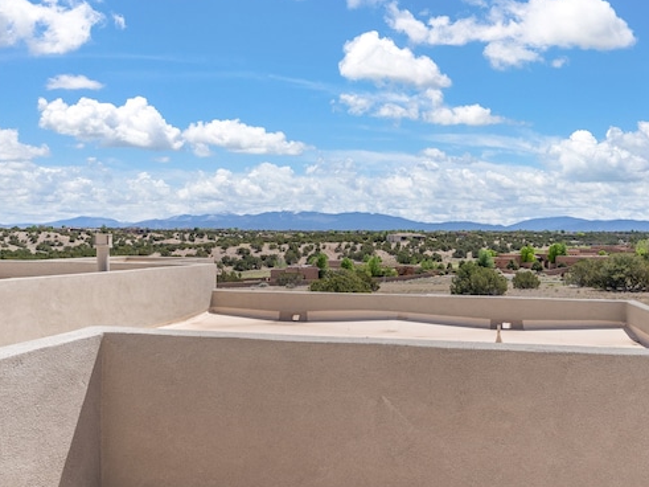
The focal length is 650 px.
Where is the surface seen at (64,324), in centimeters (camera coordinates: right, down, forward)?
(-377, 118, 960)

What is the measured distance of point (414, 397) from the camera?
4.64 metres

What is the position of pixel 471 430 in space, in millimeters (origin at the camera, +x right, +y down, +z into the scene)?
(1043, 1330, 4566)

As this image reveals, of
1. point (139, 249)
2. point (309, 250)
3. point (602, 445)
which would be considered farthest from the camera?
point (309, 250)

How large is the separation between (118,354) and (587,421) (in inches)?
138

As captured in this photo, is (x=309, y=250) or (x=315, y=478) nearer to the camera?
(x=315, y=478)

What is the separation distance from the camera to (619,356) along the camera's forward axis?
4423mm

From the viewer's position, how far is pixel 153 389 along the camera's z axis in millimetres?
5046

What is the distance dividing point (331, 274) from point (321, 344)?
41328 mm

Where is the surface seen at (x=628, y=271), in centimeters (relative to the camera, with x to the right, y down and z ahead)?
(1891, 177, 3948)

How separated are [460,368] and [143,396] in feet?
7.96

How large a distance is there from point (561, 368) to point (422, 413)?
3.37ft

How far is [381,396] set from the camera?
468 centimetres

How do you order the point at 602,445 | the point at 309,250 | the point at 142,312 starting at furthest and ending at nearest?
the point at 309,250 → the point at 142,312 → the point at 602,445

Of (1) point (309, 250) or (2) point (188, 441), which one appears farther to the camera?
(1) point (309, 250)

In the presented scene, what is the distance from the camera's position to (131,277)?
11084 mm

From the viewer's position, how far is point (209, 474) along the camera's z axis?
497 centimetres

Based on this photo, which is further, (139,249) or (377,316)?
(139,249)

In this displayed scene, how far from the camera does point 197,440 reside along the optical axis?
16.3ft

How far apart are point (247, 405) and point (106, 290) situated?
6292 millimetres

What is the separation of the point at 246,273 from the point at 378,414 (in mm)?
53138

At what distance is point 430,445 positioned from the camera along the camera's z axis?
461 centimetres

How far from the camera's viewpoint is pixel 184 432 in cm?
500
